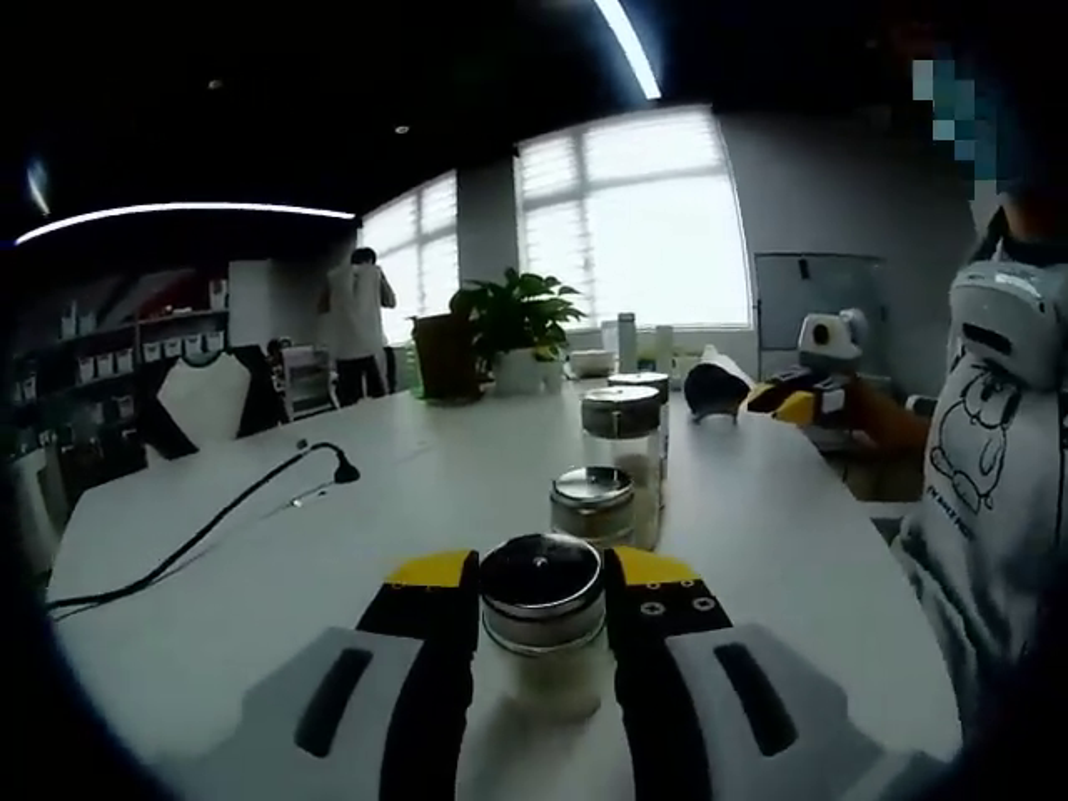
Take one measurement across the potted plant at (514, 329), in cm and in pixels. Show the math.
Actual size ~ 31.7 cm
Edge pixels: (473, 352), (570, 299)
Size in pixels = sqrt((570 - 473)**2 + (352 - 299)**2) = 111 px
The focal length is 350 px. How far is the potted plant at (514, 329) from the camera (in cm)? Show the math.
Depth = focal length * actual size / size in pixels = 350 * 31.7 / 111 = 100.0 cm
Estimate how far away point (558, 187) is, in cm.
252.0
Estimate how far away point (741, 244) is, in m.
1.986
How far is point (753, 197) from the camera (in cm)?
182.3
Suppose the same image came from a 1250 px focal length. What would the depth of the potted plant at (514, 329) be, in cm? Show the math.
Depth = focal length * actual size / size in pixels = 1250 * 31.7 / 111 = 357.0 cm
